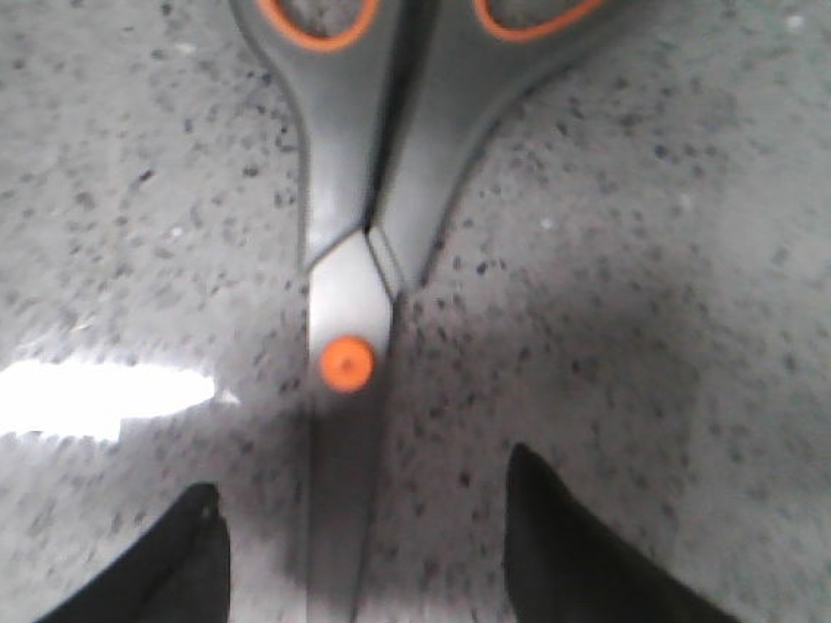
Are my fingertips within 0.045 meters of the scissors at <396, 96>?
no

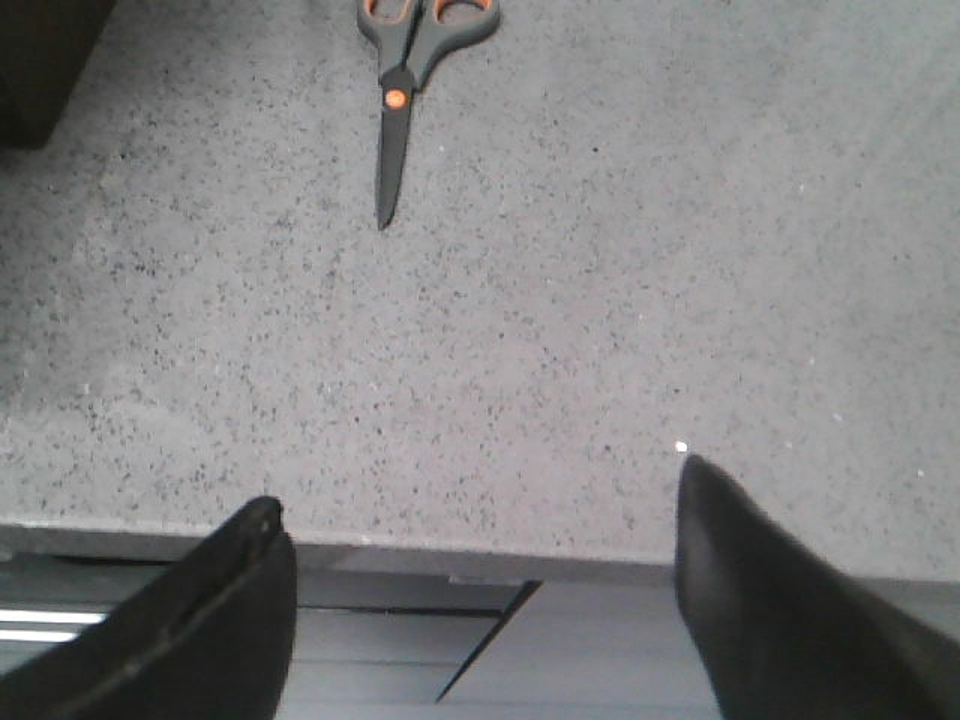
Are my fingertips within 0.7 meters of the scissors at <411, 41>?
yes

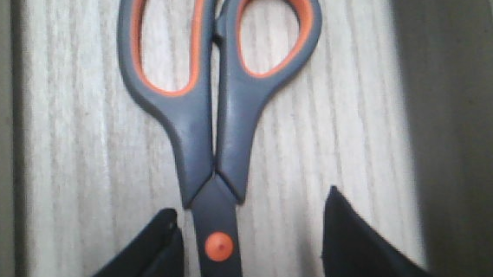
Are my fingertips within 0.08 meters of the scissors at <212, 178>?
yes

